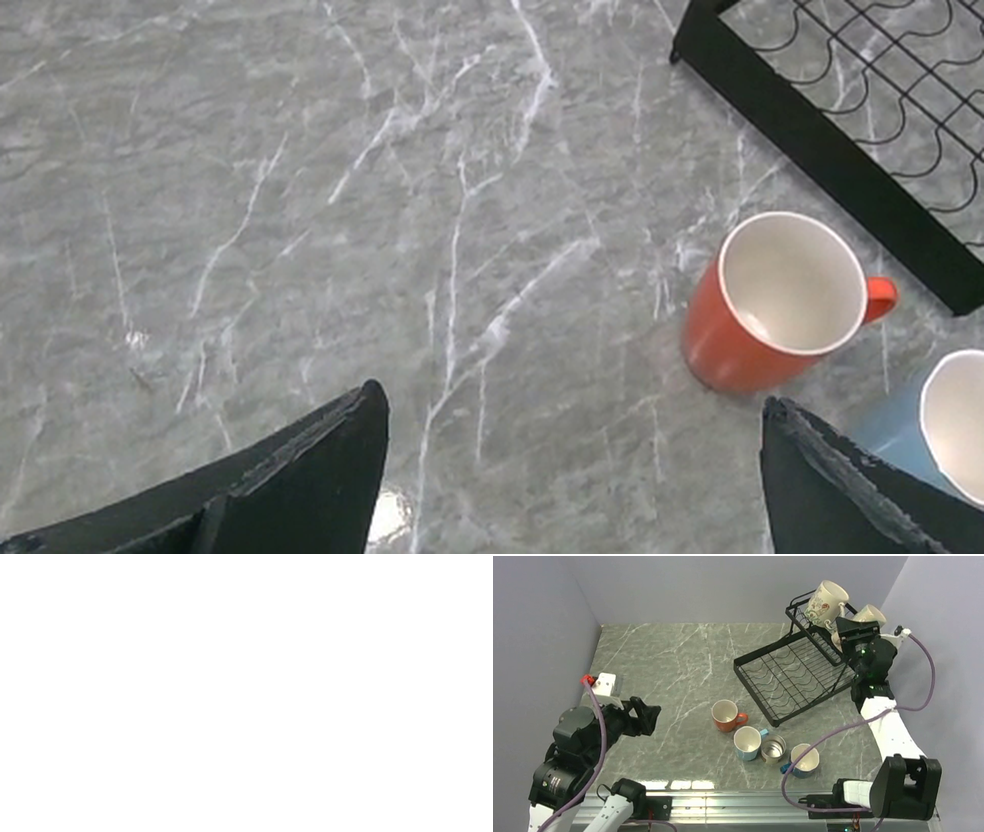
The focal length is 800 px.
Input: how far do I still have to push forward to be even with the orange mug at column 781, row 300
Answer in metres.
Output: 0.234 m.
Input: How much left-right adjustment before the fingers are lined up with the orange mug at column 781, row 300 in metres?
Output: Right: 0.110 m.
